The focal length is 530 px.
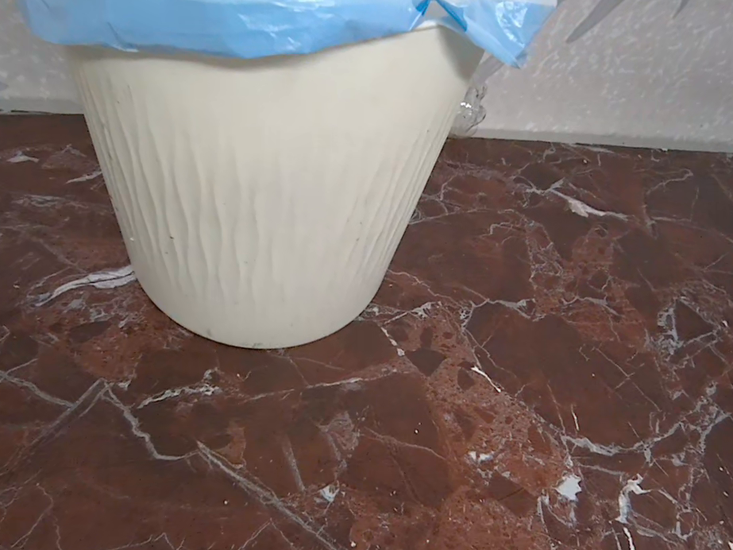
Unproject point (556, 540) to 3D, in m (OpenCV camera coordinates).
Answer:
(0.125, 0.166, 0.359)

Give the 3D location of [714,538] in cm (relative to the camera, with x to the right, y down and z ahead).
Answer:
(24.3, 17.3, 38.5)

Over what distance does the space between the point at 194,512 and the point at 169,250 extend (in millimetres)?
151

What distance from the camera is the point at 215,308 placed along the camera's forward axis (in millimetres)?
355

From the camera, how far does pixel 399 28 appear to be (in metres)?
0.211

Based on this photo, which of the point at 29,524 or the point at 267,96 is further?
the point at 29,524

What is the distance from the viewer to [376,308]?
17.38 inches

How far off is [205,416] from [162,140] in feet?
0.603

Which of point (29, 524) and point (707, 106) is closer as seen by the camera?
point (29, 524)

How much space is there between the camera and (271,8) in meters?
0.185

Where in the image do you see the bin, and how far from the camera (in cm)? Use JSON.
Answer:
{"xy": [259, 218], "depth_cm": 28.1}

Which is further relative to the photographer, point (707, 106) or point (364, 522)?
point (707, 106)

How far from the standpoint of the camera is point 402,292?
18.03 inches

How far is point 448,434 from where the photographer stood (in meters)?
0.388

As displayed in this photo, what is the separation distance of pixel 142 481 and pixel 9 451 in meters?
0.084

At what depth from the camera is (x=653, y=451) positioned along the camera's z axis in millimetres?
417

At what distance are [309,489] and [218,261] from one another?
0.150m

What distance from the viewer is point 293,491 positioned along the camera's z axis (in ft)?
1.113
